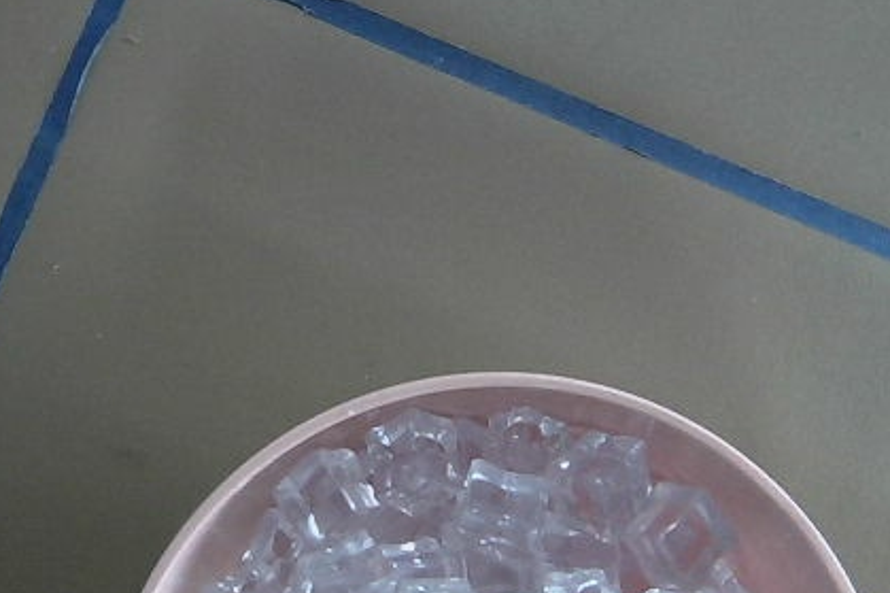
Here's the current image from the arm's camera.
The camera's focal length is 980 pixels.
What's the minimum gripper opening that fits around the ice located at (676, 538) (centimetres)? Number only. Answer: 2.7
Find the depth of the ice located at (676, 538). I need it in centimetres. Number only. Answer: 29.1
